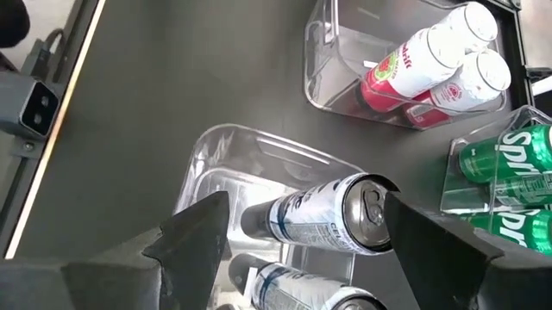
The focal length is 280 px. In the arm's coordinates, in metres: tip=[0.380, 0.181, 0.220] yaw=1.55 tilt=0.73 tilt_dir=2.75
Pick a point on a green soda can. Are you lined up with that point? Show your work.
Green soda can: at (522, 226)
Going straight down, the gripper lands at: (225, 230)
Gap right in the image ≈ 0.326 m
Gap up in the image ≈ 0.005 m
Image right, in the arm's axes = (cos(yaw), sin(yaw)) = (cos(1.55), sin(1.55)) = (0.021, 1.000)
Image up, in the arm's axes = (-sin(yaw), cos(yaw)) = (-1.000, 0.021)
Move = gap right × image right + gap up × image up = 0.326 × (0.021, 1.000) + 0.005 × (-1.000, 0.021) = (0.002, 0.326) m
New position = tip + move = (0.380, 0.181) + (0.002, 0.326) = (0.382, 0.507) m
Length of the move = √(0.002² + 0.326²) = 0.326 m
Lined up (within 0.02 m)? 0.326 ≥ 0.02, so no
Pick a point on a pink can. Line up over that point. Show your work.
Pink can: at (478, 83)
Going straight down, the gripper lands at: (225, 230)
Gap right in the image ≈ 0.266 m
Gap up in the image ≈ 0.166 m
Image right, in the arm's axes = (cos(yaw), sin(yaw)) = (cos(1.55), sin(1.55)) = (0.021, 1.000)
Image up, in the arm's axes = (-sin(yaw), cos(yaw)) = (-1.000, 0.021)
Move = gap right × image right + gap up × image up = 0.266 × (0.021, 1.000) + 0.166 × (-1.000, 0.021) = (-0.160, 0.269) m
New position = tip + move = (0.380, 0.181) + (-0.160, 0.269) = (0.220, 0.450) m
Length of the move = √((-0.160)² + 0.269²) = 0.313 m
Lined up already (within 0.02 m)? 0.313 ≥ 0.02, so no
